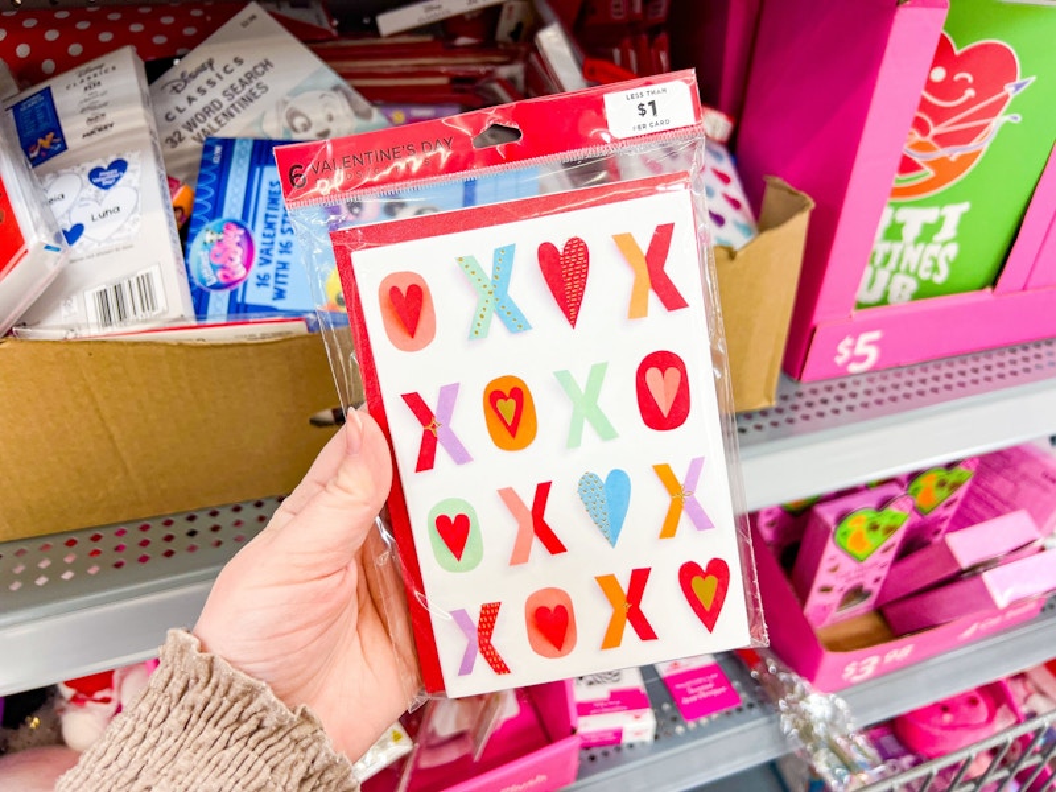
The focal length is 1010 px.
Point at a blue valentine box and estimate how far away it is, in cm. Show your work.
Pixel: (265, 232)
Endpoints: (186, 251), (535, 185)
Size in the image = sqrt((535 - 186)**2 + (251 - 185)**2) = 355 px
Actual size ~ 15.5 cm
Distance = focal length * actual size / size in the image = 1010 * 15.5 / 355 = 44.1 cm
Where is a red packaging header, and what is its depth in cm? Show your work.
Pixel: (461, 133)
Endpoints: (283, 177), (698, 98)
Size in the image = sqrt((698 - 283)**2 + (177 - 98)**2) = 422 px
Actual size ~ 15.0 cm
Distance = focal length * actual size / size in the image = 1010 * 15.0 / 422 = 35.9 cm
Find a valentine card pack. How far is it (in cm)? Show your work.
Pixel: (545, 384)
Endpoints: (493, 110), (598, 669)
Size in the image = sqrt((598 - 493)**2 + (669 - 110)**2) = 569 px
Actual size ~ 21.3 cm
Distance = focal length * actual size / size in the image = 1010 * 21.3 / 569 = 37.8 cm
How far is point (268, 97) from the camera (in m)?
0.481
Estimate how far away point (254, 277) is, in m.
0.437
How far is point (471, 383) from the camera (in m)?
0.372
